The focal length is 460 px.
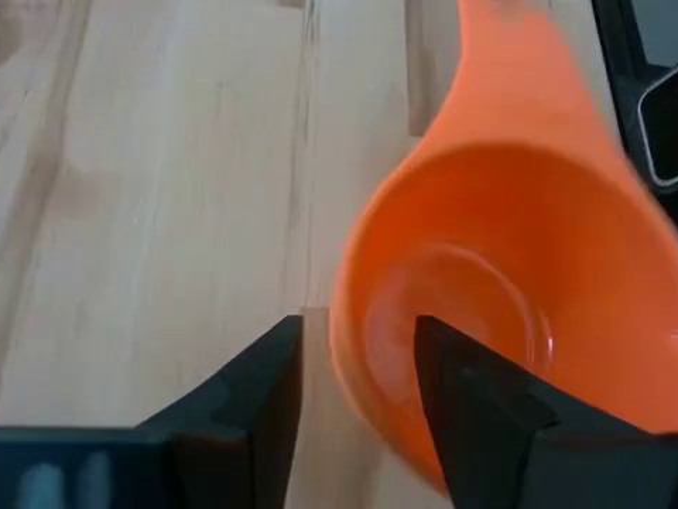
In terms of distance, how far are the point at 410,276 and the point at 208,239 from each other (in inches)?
2.61

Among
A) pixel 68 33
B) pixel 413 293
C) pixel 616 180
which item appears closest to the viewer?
pixel 616 180

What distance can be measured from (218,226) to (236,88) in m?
0.057

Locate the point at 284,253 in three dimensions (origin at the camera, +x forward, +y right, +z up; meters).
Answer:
(0.153, -0.018, 0.000)

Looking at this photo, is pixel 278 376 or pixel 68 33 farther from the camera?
pixel 68 33

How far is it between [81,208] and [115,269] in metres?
0.024

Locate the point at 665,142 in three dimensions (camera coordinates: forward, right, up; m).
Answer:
(0.176, 0.123, 0.042)

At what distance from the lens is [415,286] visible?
0.137 meters

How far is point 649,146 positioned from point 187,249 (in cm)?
17.9

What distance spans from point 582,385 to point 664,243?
4.2 centimetres

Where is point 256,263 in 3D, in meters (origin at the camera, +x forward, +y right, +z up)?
(0.150, -0.027, -0.003)

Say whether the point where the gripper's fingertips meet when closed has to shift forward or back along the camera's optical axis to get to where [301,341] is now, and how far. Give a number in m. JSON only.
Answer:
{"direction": "back", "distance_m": 0.017}

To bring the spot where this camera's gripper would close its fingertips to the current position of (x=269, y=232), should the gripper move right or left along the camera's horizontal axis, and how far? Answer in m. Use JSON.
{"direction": "left", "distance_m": 0.030}

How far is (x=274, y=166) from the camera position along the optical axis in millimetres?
163

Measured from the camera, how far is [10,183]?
0.143 metres

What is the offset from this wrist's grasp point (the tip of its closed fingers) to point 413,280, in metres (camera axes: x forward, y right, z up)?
(0.028, 0.016, 0.012)

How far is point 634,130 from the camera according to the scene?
191 millimetres

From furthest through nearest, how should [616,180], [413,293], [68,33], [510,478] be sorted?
[68,33]
[413,293]
[616,180]
[510,478]

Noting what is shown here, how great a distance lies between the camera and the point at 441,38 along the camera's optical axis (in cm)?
19.9

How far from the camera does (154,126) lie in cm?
15.9

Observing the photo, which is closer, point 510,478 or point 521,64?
point 510,478

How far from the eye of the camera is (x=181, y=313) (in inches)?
5.50

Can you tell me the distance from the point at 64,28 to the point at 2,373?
0.125m

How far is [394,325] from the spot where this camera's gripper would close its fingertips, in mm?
26

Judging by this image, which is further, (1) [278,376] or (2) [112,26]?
(2) [112,26]

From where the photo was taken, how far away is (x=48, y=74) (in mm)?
158

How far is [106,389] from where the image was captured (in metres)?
0.128
